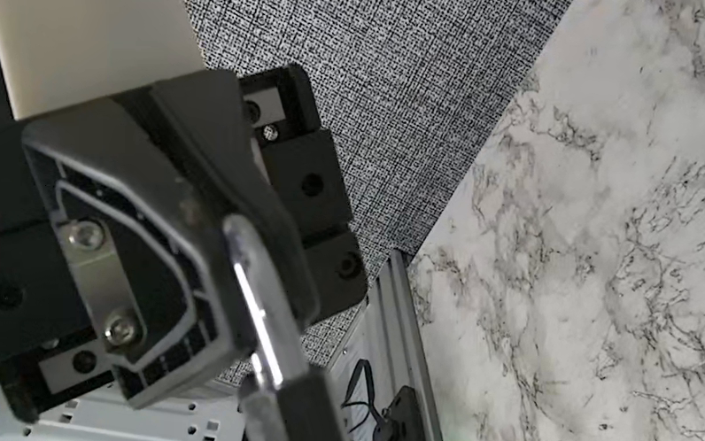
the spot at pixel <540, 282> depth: 16.9 inches
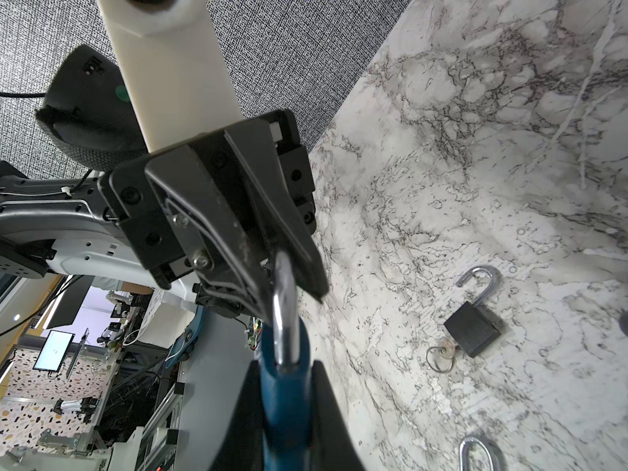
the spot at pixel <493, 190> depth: 10.2 inches
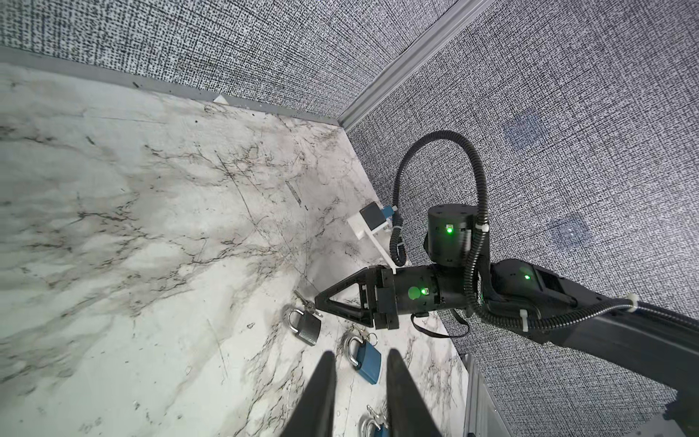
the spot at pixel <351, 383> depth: 13.4 inches
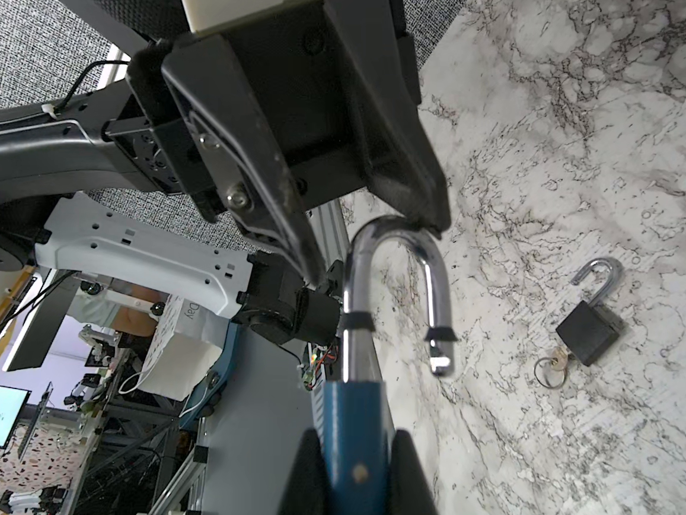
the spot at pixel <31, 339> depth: 36.7 inches
